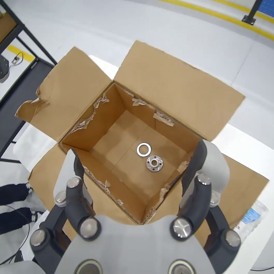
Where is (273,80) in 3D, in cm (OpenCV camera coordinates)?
(130.2, -54.2, 105.0)

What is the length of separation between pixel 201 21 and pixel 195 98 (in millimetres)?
1810

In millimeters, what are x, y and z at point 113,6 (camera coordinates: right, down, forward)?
(-353, -1872, 1673)

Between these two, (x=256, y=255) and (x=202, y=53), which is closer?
(x=256, y=255)

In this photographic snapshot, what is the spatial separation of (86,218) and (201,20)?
211.6cm

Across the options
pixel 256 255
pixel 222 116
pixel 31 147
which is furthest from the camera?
pixel 31 147

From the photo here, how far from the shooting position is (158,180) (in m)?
0.417

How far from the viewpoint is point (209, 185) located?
0.240 feet

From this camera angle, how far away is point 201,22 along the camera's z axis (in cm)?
137.4

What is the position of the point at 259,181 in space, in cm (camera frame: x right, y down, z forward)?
(22.2, 8.2, 21.0)

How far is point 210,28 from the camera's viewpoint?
52.33 inches

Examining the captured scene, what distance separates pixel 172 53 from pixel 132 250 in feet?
5.360

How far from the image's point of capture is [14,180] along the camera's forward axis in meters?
1.156

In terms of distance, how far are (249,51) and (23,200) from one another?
8.384ft

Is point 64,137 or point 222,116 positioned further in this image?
point 64,137

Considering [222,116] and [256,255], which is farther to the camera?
[256,255]

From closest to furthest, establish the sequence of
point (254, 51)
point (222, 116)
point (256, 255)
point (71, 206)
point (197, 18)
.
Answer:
point (71, 206) → point (222, 116) → point (256, 255) → point (254, 51) → point (197, 18)

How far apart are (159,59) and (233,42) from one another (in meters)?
1.599

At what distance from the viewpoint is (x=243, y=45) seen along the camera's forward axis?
120.3cm

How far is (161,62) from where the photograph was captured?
309mm

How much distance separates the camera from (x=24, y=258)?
0.651 meters

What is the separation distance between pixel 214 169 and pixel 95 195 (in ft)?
0.901

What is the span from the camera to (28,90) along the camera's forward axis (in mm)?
882
